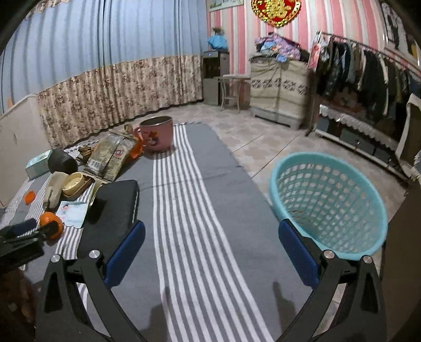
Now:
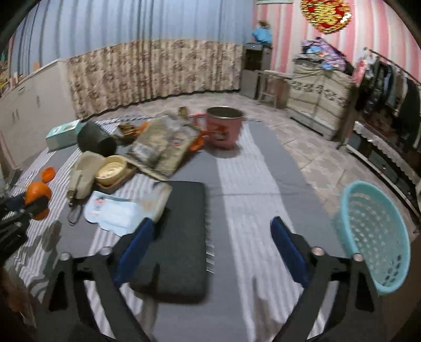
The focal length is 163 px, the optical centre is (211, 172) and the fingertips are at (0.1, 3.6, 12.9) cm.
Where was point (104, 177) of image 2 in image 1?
[67, 189]
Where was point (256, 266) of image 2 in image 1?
[172, 239]
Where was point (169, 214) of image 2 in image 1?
[106, 205]
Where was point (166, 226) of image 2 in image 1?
[101, 214]
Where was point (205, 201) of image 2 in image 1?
[136, 192]
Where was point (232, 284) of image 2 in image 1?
[150, 254]
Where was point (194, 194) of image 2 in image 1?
[125, 188]
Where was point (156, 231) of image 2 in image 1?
[94, 218]
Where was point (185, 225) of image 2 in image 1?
[115, 211]
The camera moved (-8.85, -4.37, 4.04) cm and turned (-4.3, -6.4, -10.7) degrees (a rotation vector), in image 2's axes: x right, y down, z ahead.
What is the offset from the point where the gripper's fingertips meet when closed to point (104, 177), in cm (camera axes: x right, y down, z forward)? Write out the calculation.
Match in image 1: (67, 189)
Lens distortion: too large to triangulate
Estimated depth ≈ 21.2 cm
Right of the camera ≈ -16.6 cm
Down from the camera ≈ 0.8 cm
Offset = (right, down, depth) − fingertips = (-16.6, 0.8, 21.2) − (0.1, 3.6, 12.9) = (-16.7, -2.8, 8.3) cm
Between the fingers? no
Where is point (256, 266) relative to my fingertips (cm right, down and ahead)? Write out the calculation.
Match in image 1: (172, 239)
Lens distortion: too large to triangulate
Estimated depth ≈ 15.1 cm
Right of the camera ≈ 4.9 cm
Down from the camera ≈ 10.3 cm
Offset = (right, down, depth) − fingertips = (4.9, 10.3, 15.1) − (0.1, 3.6, 12.9) = (4.8, 6.7, 2.2) cm
Between the fingers? no
